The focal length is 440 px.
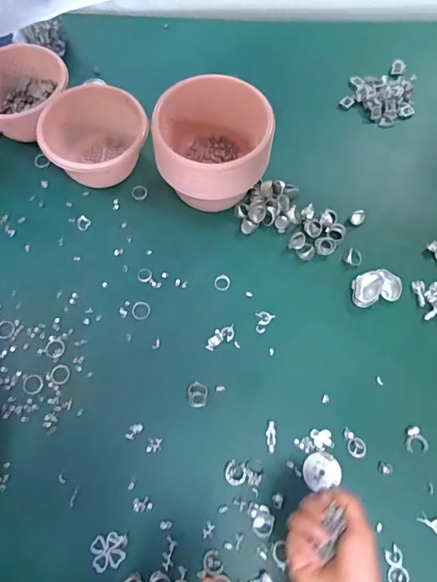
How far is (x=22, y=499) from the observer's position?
0.496m

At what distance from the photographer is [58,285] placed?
1.951 feet

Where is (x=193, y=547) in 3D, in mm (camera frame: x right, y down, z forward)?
(-27, 274, 482)

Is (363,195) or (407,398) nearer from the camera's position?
(407,398)

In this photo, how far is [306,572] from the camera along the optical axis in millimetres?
384

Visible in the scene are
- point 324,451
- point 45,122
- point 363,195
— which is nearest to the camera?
point 324,451

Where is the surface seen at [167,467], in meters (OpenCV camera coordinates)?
(-0.059, 0.203, 0.514)

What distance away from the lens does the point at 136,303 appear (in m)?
0.584

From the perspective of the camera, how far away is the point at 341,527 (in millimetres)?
398

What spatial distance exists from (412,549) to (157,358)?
1.143 feet

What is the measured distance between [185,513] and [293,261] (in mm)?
342

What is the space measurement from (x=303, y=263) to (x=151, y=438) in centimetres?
30.5

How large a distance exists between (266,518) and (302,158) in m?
0.517

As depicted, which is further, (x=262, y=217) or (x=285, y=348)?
(x=262, y=217)

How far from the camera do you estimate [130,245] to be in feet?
2.031

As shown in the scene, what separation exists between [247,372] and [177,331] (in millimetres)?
104

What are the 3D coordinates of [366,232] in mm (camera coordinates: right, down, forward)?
(212, -85, 635)

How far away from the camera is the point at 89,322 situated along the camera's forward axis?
57.3 centimetres

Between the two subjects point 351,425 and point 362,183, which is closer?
point 351,425

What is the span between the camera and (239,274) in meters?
0.605

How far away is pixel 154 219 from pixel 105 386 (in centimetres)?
24.7

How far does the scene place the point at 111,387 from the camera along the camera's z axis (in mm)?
545

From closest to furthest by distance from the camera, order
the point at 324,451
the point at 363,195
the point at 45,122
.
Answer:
the point at 324,451 → the point at 45,122 → the point at 363,195
